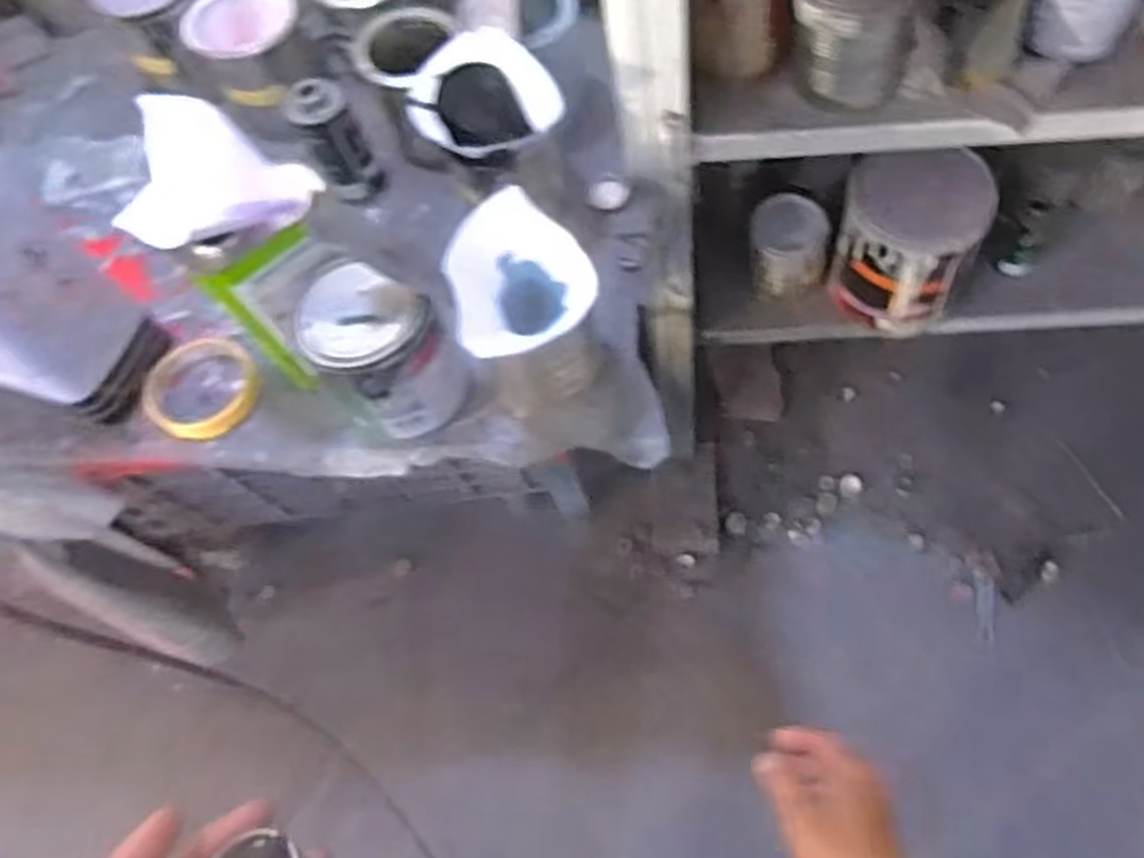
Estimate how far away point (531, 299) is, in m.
0.642
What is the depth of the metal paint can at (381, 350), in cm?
68.8
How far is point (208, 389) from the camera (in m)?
0.731
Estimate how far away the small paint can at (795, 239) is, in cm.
108.8
